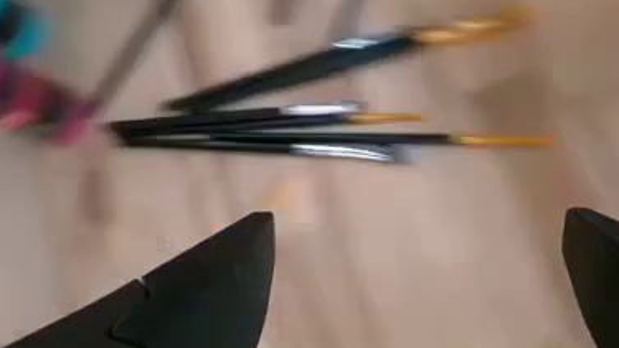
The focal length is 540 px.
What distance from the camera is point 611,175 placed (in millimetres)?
228

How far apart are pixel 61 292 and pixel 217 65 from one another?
0.458ft

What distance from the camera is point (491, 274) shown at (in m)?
0.23

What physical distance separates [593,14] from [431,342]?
176 mm

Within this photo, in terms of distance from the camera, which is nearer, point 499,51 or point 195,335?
point 195,335

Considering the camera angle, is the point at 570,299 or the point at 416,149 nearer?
the point at 570,299

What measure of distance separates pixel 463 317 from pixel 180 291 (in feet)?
0.62

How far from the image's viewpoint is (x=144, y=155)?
295 mm

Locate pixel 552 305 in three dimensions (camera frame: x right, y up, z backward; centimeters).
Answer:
(10.6, -5.8, -22.6)

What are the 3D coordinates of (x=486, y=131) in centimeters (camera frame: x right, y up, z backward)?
(8.5, 2.1, -24.8)

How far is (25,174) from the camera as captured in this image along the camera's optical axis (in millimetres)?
312

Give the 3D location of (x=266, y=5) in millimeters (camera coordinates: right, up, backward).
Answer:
(-23, 93, -294)

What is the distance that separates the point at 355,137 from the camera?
0.26 meters

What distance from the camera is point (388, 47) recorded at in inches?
10.39

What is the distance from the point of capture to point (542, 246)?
0.759ft

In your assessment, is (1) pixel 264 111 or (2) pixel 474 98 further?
(1) pixel 264 111

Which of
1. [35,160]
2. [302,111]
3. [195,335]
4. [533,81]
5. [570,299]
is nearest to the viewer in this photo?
[195,335]

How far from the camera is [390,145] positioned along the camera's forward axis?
0.844ft

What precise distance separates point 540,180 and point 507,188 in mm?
16

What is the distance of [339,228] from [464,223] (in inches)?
2.33

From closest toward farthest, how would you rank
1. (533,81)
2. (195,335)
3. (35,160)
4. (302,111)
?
(195,335), (533,81), (302,111), (35,160)

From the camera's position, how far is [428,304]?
0.24 metres
